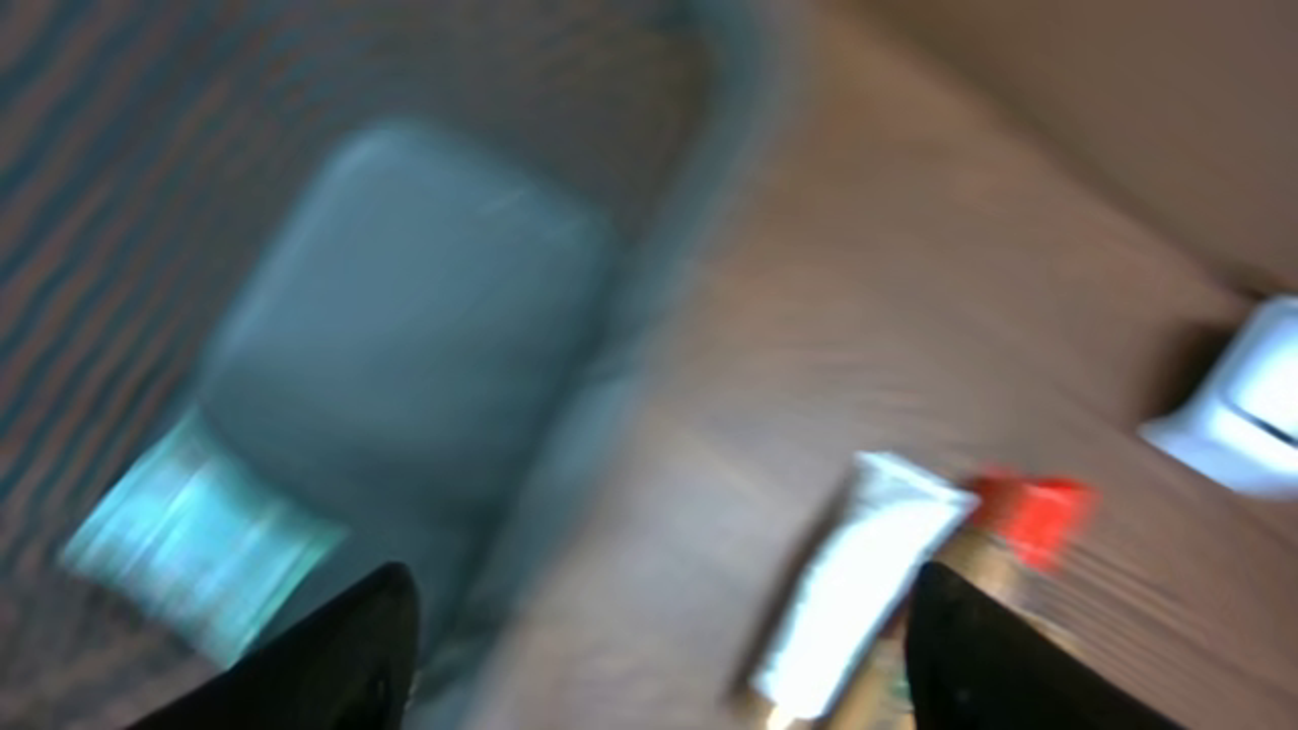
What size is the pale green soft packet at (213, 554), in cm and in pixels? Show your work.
Actual size: about 12.5 cm
Opposite edges: (120, 482), (278, 605)
Size in pixels = sqrt((278 - 120)^2 + (605 - 482)^2) = 200 px
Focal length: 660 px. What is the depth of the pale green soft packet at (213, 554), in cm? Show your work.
Depth = focal length * actual size / size in pixels = 660 * 12.5 / 200 = 41.2 cm
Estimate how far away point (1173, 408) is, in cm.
53.2
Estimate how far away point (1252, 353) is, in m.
0.487
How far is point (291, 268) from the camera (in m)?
0.454
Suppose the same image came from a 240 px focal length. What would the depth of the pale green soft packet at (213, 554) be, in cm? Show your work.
Depth = focal length * actual size / size in pixels = 240 * 12.5 / 200 = 15.0 cm
